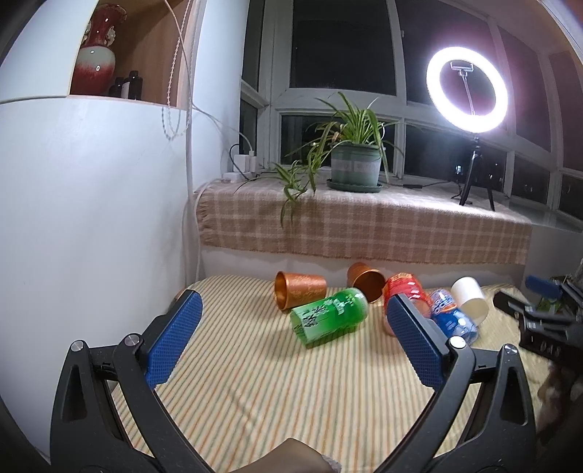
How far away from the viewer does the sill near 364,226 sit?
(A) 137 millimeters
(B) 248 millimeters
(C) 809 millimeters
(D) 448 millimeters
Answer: (D) 448 millimeters
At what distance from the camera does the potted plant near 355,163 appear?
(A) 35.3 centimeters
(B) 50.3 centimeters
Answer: (B) 50.3 centimeters
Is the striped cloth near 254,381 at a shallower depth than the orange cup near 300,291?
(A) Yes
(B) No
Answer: (A) Yes
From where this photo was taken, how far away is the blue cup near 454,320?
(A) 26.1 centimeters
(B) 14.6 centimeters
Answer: (A) 26.1 centimeters
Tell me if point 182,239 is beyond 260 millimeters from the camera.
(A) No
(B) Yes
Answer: (B) Yes
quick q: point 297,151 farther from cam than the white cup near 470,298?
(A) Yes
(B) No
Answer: (A) Yes
